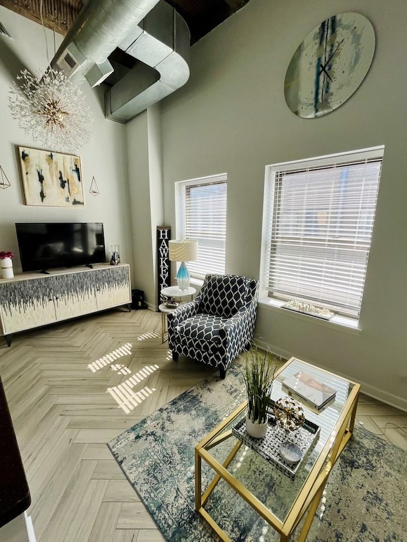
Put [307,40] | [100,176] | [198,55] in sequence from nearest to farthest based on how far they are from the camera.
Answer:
[307,40] → [198,55] → [100,176]

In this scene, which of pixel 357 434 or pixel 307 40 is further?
pixel 307 40

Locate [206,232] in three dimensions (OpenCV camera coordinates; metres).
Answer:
(0.04, -0.58, 3.53)

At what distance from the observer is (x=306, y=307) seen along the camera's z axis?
8.13 ft

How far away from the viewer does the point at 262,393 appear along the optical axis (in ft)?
3.86

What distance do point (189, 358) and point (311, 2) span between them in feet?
11.6

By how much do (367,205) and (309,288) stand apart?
0.94 meters

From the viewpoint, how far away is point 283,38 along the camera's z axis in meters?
2.24

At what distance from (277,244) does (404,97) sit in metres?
1.49

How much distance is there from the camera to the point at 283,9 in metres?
2.22

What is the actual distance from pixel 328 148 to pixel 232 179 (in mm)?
1071

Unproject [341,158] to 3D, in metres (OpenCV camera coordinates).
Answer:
(1.24, -1.01, 2.11)

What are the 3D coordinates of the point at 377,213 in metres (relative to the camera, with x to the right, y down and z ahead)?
(1.41, -0.46, 1.91)

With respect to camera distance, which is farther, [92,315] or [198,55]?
[92,315]

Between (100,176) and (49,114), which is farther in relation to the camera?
(100,176)

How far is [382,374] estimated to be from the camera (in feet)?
6.63

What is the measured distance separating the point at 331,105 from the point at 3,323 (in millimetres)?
4072

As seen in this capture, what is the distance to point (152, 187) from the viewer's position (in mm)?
3699

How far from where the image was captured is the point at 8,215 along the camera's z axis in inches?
120

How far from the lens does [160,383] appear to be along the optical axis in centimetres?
223

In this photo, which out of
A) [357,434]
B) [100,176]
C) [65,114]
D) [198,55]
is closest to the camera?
[357,434]

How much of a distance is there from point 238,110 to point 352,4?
117 centimetres

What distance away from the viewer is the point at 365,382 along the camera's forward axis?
212cm
